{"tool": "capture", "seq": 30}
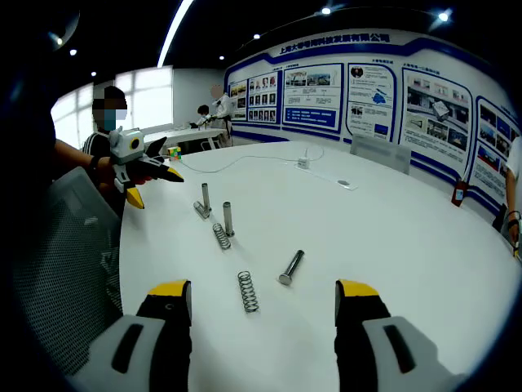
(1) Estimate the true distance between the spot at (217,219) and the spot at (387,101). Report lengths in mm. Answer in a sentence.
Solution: The direct distance between the spot at (217,219) and the spot at (387,101) works out to 2189 millimeters.
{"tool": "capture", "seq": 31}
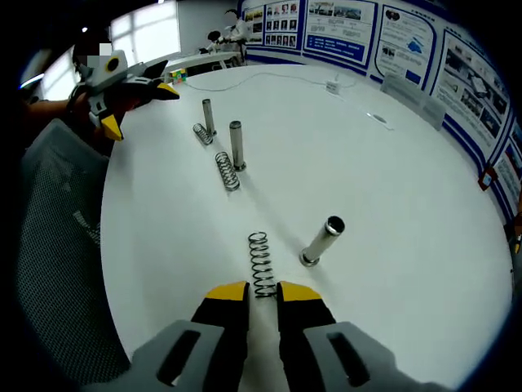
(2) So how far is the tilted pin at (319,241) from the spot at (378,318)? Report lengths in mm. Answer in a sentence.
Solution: The distance of the tilted pin at (319,241) from the spot at (378,318) is about 100 millimeters.
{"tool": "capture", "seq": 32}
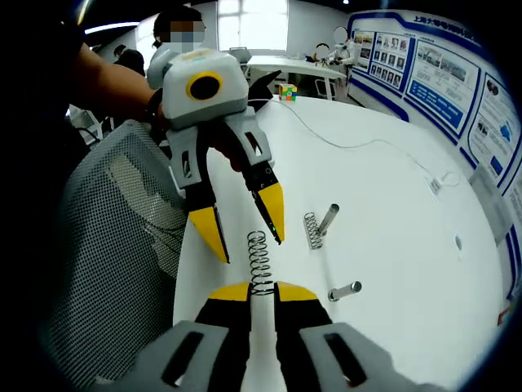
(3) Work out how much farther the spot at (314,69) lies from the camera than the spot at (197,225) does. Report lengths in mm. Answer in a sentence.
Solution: From the viewpoint, the spot at (314,69) is farther than the spot at (197,225) by approximately 1330 millimeters.
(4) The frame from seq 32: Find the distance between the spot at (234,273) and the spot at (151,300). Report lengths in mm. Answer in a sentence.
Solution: Going straight from the spot at (234,273) to the spot at (151,300) covers 123 millimeters.
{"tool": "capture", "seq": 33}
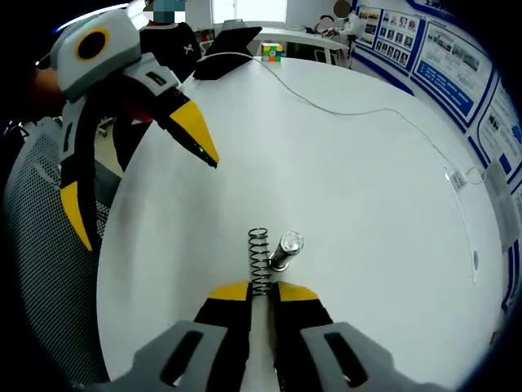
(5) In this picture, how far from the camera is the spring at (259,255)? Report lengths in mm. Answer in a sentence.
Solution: Seen from the camera, the spring at (259,255) lies at a depth of 131 millimeters.
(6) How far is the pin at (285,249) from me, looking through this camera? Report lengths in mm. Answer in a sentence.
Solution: The distance between the lens and the pin at (285,249) is 78 millimeters.
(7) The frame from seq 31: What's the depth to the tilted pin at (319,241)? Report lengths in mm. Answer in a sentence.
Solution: Measured from the camera, the tilted pin at (319,241) is 100 millimeters away.
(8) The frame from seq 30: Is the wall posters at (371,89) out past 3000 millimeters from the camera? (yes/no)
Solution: No
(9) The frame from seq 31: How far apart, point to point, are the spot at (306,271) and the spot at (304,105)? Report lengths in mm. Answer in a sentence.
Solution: distance from the spot at (306,271) to the spot at (304,105) is roughly 334 millimeters
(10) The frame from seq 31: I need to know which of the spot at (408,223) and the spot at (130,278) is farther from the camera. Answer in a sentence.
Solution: Given the spot at (408,223) and the spot at (130,278), the farther one from the lens is the spot at (408,223).
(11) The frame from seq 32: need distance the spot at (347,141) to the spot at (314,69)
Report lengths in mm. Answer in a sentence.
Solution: The spot at (314,69) lies at a distance from the spot at (347,141) of about 1733 millimeters.
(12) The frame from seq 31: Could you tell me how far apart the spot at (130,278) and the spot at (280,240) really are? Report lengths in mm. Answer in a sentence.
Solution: The vector from the spot at (130,278) to the spot at (280,240) has a length of 146 millimeters.
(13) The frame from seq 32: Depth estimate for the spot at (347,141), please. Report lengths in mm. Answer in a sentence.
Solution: The estimated depth of the spot at (347,141) from the camera is 393 millimeters.
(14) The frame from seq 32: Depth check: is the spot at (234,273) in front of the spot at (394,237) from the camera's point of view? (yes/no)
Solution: Yes
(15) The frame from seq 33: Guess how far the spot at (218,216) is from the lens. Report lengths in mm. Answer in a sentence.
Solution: From the lens, the spot at (218,216) is about 147 millimeters away.
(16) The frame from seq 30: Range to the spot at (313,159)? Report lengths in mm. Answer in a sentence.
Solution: Along the camera's viewing axis, the spot at (313,159) is 738 millimeters out.
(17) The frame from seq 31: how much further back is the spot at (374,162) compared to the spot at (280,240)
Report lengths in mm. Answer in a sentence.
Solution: The spot at (374,162) is farther from the camera than the spot at (280,240) by 73 millimeters.
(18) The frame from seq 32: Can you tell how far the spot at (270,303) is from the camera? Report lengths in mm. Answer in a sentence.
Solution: Relative to the camera, the spot at (270,303) sits at a depth of 172 millimeters.
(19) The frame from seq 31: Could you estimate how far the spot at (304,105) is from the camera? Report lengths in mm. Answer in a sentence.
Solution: From where the picture was taken, the spot at (304,105) is about 325 millimeters away.
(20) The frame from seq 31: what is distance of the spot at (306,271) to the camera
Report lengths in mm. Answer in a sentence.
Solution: Seen from the camera, the spot at (306,271) lies at a depth of 128 millimeters.
